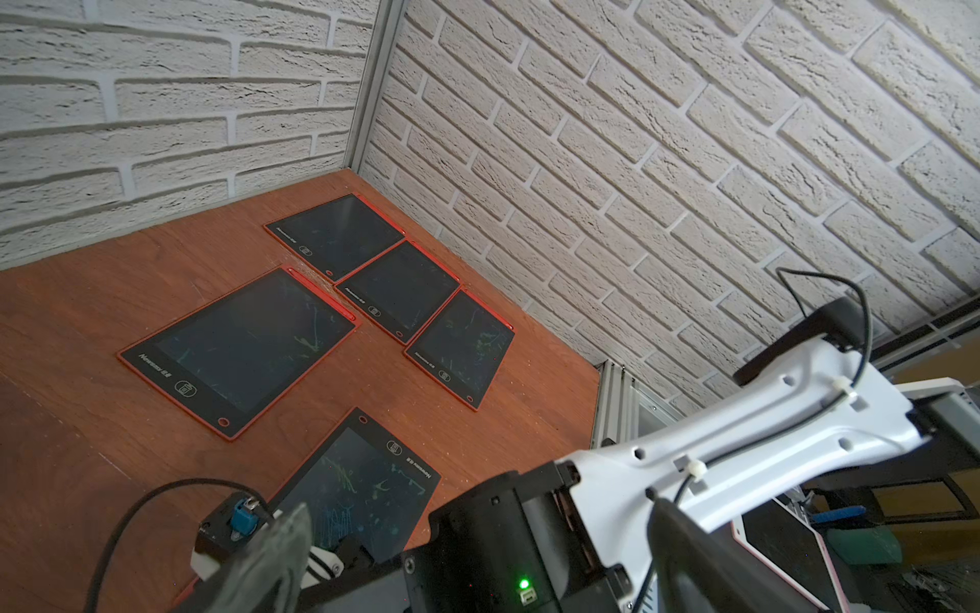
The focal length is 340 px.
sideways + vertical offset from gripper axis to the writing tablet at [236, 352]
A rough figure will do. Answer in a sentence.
It's 29 cm left and 13 cm down.
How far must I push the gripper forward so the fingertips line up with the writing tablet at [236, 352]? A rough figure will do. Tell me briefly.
28 cm or so.
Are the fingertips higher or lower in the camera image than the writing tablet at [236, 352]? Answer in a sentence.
The fingertips are lower in the camera image.
